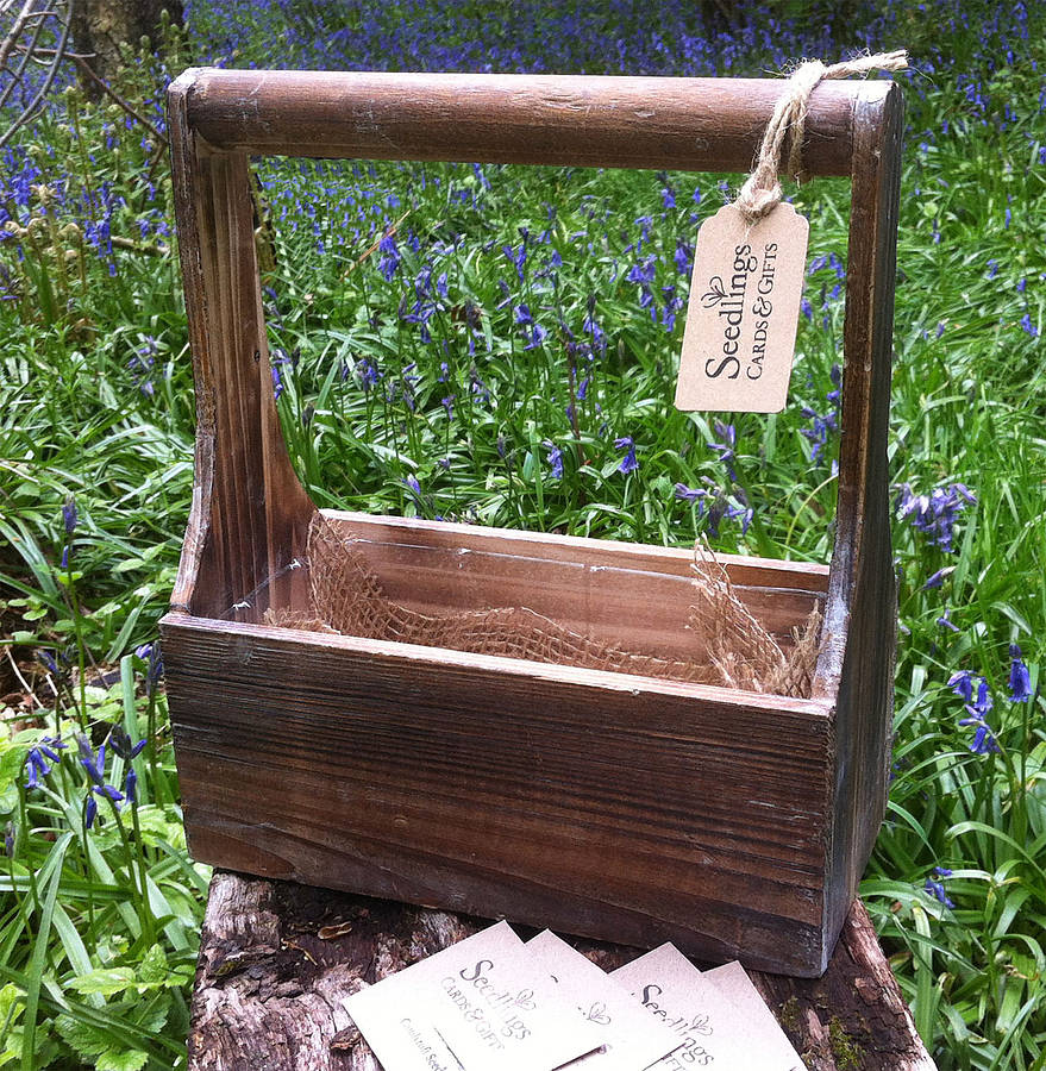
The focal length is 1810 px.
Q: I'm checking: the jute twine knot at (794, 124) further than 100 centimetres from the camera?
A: No
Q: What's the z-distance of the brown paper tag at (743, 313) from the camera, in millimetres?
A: 725 millimetres
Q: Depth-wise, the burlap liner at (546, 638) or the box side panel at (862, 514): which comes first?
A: The box side panel
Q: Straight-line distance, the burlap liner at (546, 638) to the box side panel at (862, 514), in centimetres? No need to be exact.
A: 22 centimetres
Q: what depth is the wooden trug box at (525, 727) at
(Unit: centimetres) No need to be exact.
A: 74 centimetres
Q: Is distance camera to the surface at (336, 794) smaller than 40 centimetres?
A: No
